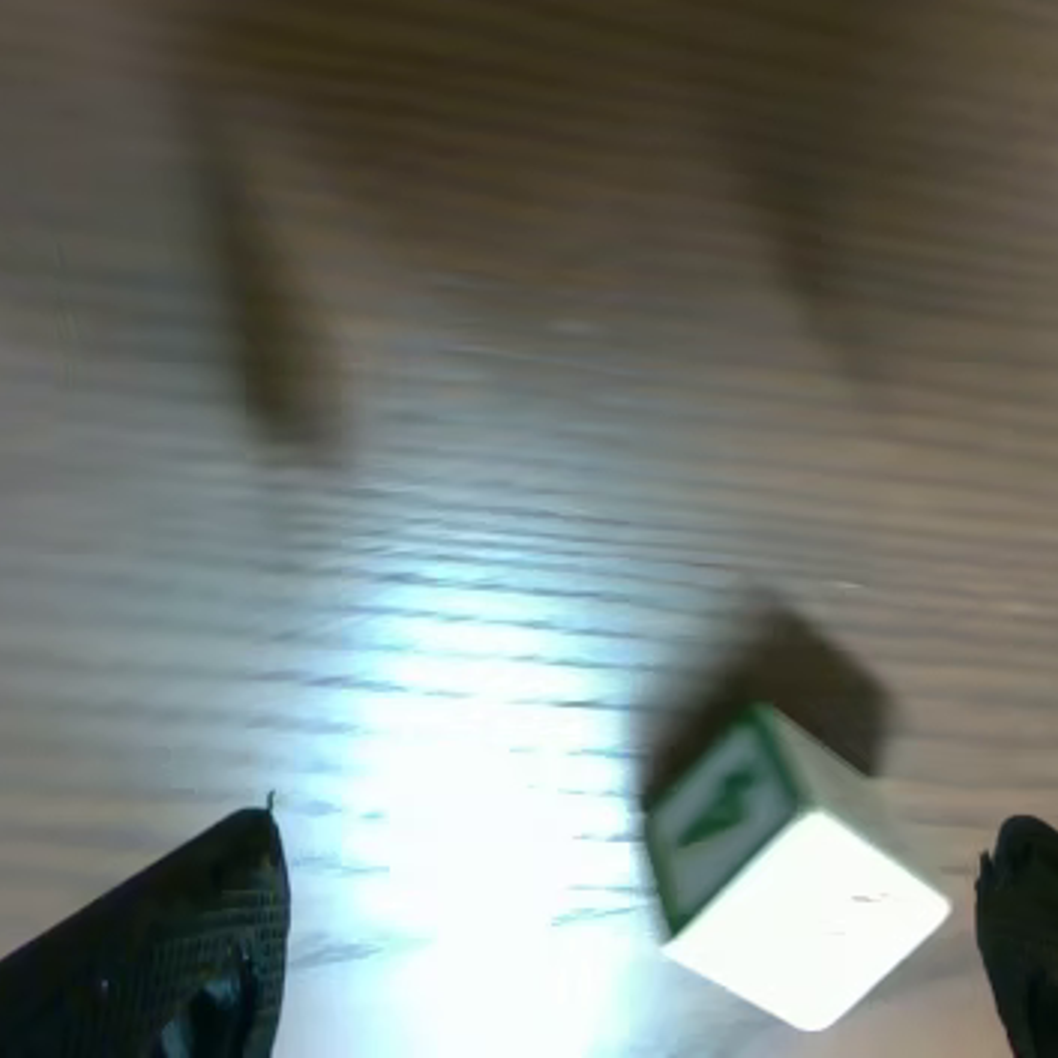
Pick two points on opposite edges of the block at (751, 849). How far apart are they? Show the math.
Physical span ≈ 4.1 cm
Edges: (681, 777), (876, 979)
Span in the image = √((876 − 681)² + (979 − 777)²) = 281 px
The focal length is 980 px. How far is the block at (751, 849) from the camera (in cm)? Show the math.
Distance = focal length × physical span ÷ span in the image = 980 × 4.1 ÷ 281 = 14.3 cm
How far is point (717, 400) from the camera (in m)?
0.137
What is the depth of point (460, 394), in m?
0.131
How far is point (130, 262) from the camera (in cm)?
11.8
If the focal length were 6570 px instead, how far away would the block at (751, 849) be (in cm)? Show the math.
Distance = focal length × physical span ÷ span in the image = 6570 × 4.1 ÷ 281 = 95.9 cm
